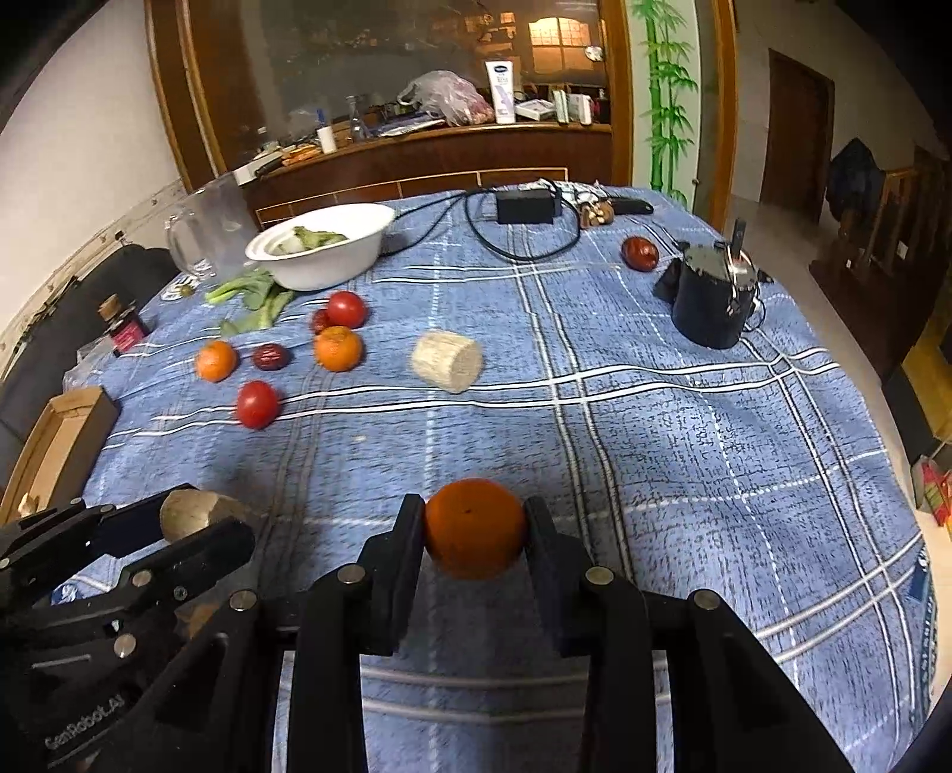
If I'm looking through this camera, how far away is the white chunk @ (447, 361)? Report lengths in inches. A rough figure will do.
8 in
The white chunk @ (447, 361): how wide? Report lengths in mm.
40 mm
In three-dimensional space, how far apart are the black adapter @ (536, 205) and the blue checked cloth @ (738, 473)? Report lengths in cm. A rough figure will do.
34 cm
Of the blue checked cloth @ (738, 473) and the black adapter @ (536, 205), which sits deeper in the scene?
the black adapter
